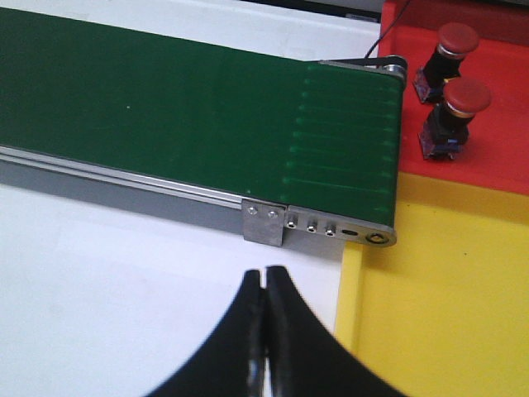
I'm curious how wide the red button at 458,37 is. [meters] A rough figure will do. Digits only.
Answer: 0.04
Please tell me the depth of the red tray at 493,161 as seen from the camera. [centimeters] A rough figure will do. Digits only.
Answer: 40
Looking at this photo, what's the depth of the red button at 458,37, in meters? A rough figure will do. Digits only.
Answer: 0.38
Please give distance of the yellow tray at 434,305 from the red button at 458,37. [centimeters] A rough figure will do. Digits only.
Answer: 24
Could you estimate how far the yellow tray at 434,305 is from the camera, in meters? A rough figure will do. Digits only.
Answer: 0.33
